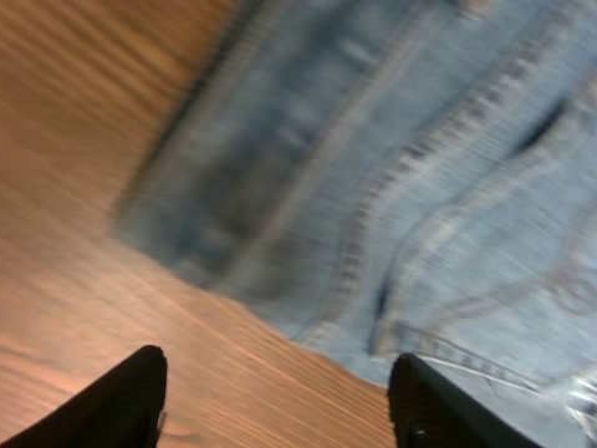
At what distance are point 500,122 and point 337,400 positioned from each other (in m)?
0.16

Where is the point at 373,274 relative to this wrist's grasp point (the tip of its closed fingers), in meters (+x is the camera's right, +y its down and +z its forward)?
(0.036, -0.013, 0.075)

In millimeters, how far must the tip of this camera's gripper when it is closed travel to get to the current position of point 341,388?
144

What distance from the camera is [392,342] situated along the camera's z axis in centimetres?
18.0

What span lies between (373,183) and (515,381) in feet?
0.46

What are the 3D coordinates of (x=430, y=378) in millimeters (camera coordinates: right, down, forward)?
(25, 29, 77)

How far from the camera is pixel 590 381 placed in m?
0.23

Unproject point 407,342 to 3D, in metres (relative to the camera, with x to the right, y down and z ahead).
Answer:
(0.049, 0.054, 0.185)

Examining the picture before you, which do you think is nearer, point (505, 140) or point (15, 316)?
point (505, 140)

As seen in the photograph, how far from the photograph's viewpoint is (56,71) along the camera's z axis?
0.15 meters

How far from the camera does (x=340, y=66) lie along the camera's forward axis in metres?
0.14

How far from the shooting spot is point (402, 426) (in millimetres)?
90

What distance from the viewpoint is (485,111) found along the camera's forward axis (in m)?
0.16

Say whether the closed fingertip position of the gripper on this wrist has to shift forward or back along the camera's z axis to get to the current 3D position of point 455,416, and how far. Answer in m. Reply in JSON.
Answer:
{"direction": "back", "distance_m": 0.031}

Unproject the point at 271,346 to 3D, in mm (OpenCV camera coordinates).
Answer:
(-14, 64, 211)

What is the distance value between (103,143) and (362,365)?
148 mm

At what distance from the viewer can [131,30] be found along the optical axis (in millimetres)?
152

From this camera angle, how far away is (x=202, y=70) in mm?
160

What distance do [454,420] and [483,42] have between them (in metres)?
0.14

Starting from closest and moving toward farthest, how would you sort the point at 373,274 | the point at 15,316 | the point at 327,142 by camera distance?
the point at 327,142 → the point at 373,274 → the point at 15,316

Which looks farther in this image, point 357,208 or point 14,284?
point 14,284

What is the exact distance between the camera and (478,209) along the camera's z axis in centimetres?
17.3

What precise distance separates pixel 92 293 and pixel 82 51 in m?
0.11

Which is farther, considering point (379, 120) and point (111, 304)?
point (111, 304)

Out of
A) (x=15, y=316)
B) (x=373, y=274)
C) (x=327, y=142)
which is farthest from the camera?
(x=15, y=316)

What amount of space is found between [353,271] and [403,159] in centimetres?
4.8

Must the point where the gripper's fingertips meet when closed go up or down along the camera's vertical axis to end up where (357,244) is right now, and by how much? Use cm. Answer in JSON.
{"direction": "up", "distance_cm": 2.6}
